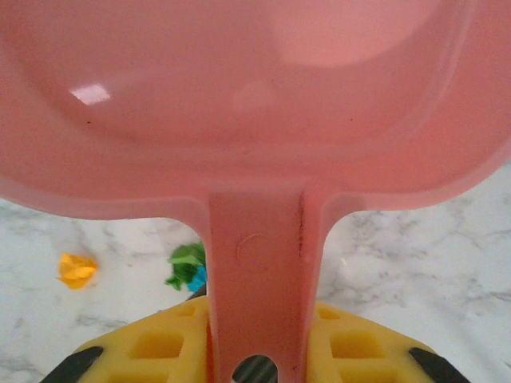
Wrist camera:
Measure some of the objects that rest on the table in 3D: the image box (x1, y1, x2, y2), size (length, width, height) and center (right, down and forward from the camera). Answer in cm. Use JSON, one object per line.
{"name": "orange crumpled paper", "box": [57, 253, 98, 290], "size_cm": [4.4, 3.7, 1.8], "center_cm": [-21.0, 9.5, 36.7]}

